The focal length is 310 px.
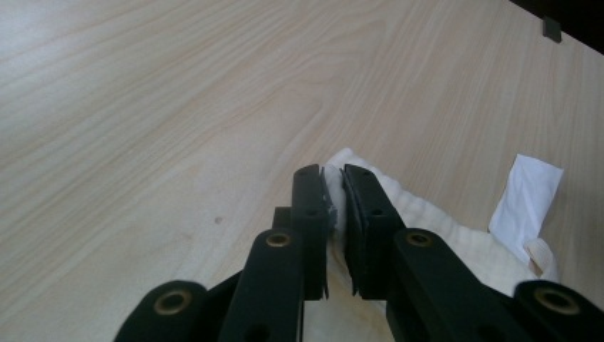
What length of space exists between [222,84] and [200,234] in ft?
0.31

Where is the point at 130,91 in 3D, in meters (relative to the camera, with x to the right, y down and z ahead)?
(-0.094, -0.043, 0.168)

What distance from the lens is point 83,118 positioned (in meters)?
0.15

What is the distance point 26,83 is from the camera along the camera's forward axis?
15.4cm

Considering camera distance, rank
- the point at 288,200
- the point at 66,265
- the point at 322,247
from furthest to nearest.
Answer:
the point at 288,200
the point at 66,265
the point at 322,247

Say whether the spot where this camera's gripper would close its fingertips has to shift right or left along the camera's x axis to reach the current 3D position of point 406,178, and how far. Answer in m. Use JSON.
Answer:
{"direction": "right", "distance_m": 0.054}

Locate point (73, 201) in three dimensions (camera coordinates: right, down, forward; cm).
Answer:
(-9.9, 1.3, 13.3)

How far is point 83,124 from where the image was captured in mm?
151

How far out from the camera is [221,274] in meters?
0.13

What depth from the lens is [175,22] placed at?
203mm

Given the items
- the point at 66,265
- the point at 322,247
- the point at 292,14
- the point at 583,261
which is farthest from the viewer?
the point at 292,14

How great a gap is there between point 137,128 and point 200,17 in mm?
101

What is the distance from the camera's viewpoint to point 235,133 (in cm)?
17.2

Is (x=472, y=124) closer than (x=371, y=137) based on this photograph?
No

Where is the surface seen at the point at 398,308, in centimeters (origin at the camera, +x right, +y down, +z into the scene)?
(2.2, 3.1, 7.0)

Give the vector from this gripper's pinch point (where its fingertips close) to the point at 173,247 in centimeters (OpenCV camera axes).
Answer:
(-6.6, 2.6, 2.1)

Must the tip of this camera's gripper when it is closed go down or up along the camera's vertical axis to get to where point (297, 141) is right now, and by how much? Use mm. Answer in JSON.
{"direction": "up", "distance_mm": 25}

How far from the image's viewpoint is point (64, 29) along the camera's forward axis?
17.8cm

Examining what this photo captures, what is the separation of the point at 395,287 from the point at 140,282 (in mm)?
103

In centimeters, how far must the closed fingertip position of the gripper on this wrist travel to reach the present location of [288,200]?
5.0

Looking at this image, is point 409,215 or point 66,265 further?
point 409,215

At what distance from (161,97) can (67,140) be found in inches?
1.95

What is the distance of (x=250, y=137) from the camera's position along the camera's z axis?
173 mm

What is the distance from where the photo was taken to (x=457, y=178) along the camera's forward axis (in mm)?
198

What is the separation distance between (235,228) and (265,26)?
0.508ft

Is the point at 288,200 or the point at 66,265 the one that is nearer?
the point at 66,265

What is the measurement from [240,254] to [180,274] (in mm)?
26
